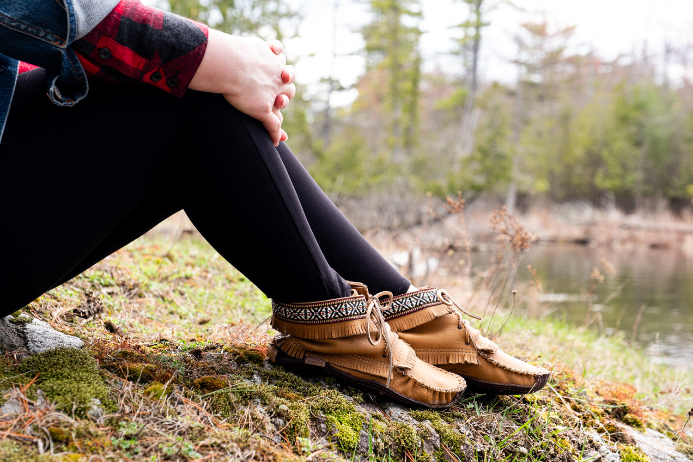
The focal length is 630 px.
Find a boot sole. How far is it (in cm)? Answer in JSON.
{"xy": [354, 381], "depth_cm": 79.7}
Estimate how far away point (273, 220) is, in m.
0.70
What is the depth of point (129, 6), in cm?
61.7
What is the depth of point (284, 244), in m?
0.71
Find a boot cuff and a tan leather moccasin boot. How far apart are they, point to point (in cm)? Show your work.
Boot cuff: pixel (321, 319), depth ≈ 76.4 cm
Tan leather moccasin boot: pixel (357, 350), depth ≈ 78.2 cm
Offset in the image plane ≈ 6.1 cm
Depth offset = 78.2 - 76.4 = 1.8 cm
Distance = sqrt(offset in the image plane^2 + depth offset^2) = sqrt(6.1^2 + 1.8^2) = 6.4 cm
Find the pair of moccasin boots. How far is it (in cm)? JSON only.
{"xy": [398, 346], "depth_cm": 80.2}
